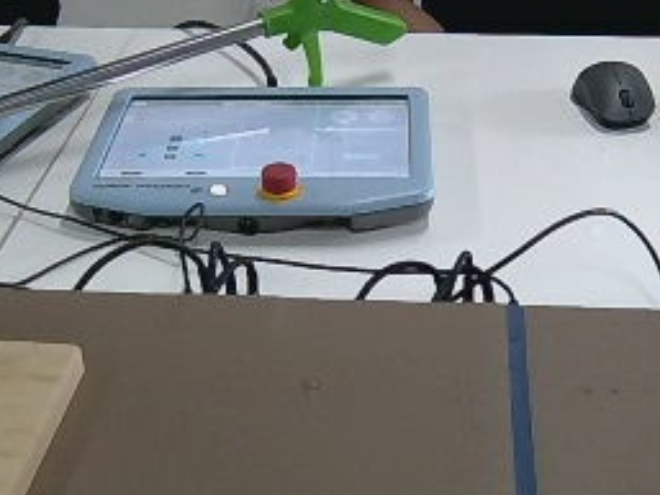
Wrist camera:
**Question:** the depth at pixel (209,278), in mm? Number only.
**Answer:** 774

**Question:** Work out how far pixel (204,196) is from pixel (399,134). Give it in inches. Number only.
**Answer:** 7.6

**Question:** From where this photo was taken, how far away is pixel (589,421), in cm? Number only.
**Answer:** 59.7

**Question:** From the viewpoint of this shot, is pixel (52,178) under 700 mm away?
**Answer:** no

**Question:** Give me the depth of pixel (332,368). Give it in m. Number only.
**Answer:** 0.640

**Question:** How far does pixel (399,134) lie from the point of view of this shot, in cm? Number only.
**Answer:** 104.2

